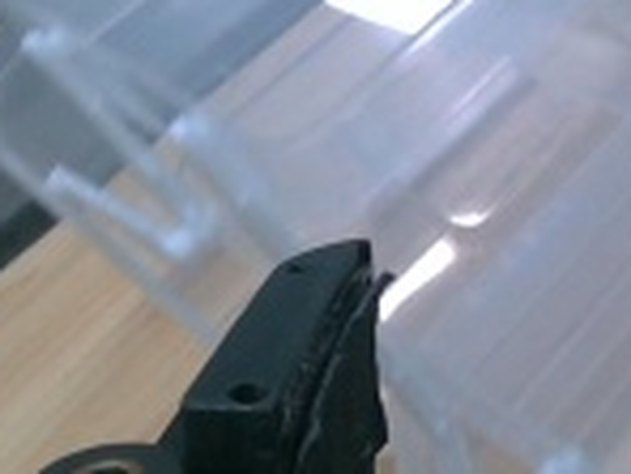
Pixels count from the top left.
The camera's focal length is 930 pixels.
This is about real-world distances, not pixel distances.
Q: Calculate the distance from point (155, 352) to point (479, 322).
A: approx. 0.159 meters
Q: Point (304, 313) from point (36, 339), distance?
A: approx. 0.378 meters
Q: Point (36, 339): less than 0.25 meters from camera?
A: nope
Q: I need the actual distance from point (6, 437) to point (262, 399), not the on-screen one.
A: approx. 0.367 meters
